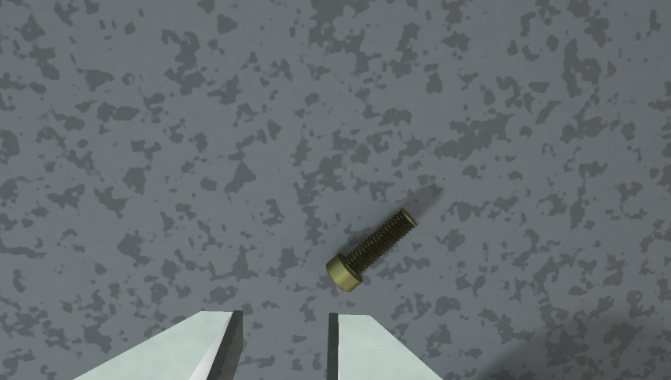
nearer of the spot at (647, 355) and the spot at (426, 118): The spot at (426, 118)
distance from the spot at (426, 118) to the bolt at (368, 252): 70 mm
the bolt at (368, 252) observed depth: 314 mm
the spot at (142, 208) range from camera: 310 mm
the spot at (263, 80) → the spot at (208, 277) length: 105 mm
